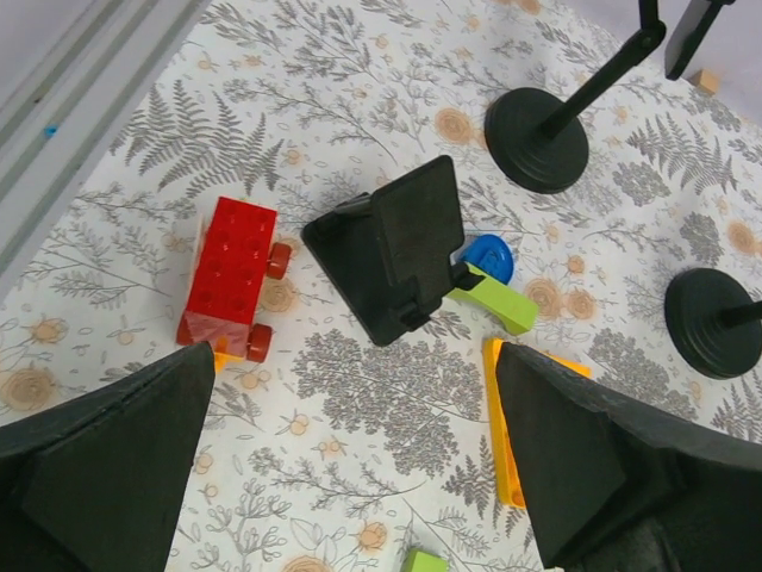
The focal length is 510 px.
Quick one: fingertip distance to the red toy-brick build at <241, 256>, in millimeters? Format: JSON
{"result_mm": 128}
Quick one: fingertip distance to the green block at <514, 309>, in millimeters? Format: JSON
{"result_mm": 299}
